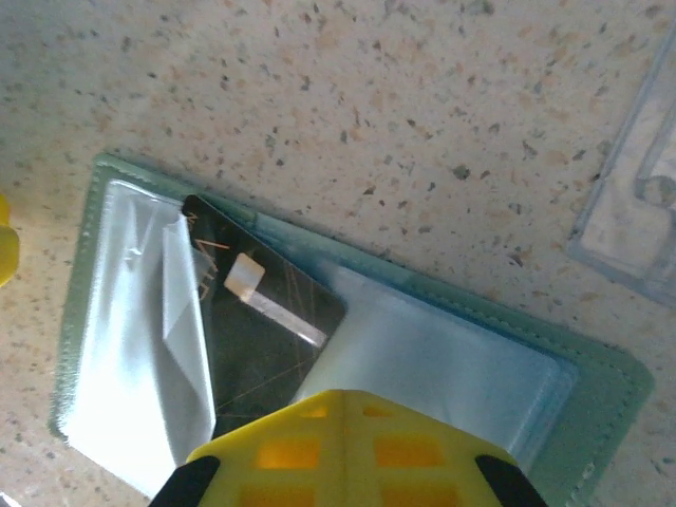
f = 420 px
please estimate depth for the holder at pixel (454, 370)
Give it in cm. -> ~10.4 cm.
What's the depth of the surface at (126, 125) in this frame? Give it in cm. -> ~12.6 cm.
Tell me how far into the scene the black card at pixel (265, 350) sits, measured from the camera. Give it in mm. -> ~115 mm.
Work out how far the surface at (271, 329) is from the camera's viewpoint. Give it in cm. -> ~11.3 cm.
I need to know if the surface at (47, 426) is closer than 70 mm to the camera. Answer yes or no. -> No.
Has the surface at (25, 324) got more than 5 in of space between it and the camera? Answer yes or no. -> Yes.
